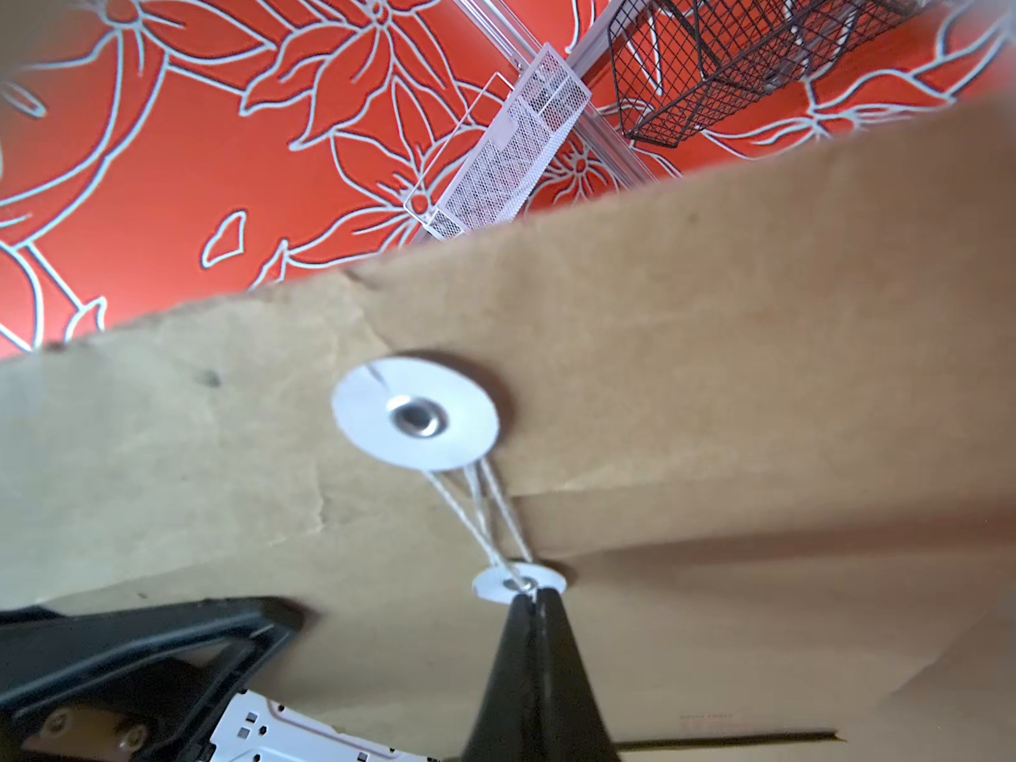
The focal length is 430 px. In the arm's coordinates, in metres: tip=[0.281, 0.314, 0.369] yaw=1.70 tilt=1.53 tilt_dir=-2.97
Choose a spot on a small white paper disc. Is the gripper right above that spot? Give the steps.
Small white paper disc: pixel (491, 585)
Where the gripper would land: (539, 614)
Error right in the image ≈ -0.020 m
Error up in the image ≈ 0.017 m
Image right, in the arm's axes = (cos(yaw), sin(yaw)) = (cos(1.70), sin(1.70)) = (-0.129, 0.992)
Image up, in the arm's axes = (-sin(yaw), cos(yaw)) = (-0.992, -0.129)
Move = error right * image right + error up * image up = -0.020 * (-0.129, 0.992) + 0.017 * (-0.992, -0.129) = (-0.014, -0.022) m
Goal = tip + move = (0.281, 0.314) + (-0.014, -0.022) = (0.267, 0.292) m
Length of the move = sqrt((-0.014)^2 + (-0.022)^2) = 0.026 m
Lined up (within 0.02 m)? 0.026 >= 0.02, so no
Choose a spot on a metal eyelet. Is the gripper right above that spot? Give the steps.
Metal eyelet: pixel (415, 416)
Where the gripper would land: (539, 614)
Error right in the image ≈ 0.022 m (measured parallel to the ground, though from here the point appears left of the landing spot)
Error up in the image ≈ 0.003 m
Image right, in the arm's axes = (cos(yaw), sin(yaw)) = (cos(1.70), sin(1.70)) = (-0.129, 0.992)
Image up, in the arm's axes = (-sin(yaw), cos(yaw)) = (-0.992, -0.129)
Move = error right * image right + error up * image up = 0.022 * (-0.129, 0.992) + 0.003 * (-0.992, -0.129) = (-0.006, 0.021) m
Goal = tip + move = (0.281, 0.314) + (-0.006, 0.021) = (0.275, 0.335) m
Length of the move = sqrt((-0.006)^2 + 0.021^2) = 0.022 m
Lined up (within 0.02 m)? 0.022 >= 0.02, so no
